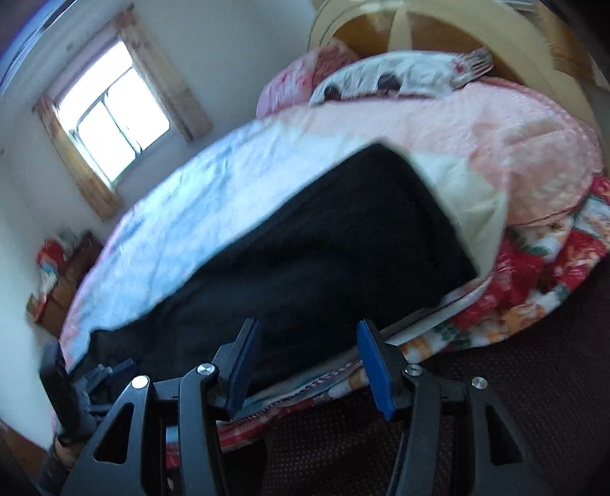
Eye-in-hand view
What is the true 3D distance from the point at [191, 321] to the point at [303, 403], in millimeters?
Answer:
approx. 141 mm
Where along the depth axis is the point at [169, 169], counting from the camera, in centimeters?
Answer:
approx. 196.5 cm
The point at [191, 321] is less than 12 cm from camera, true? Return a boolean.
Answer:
false
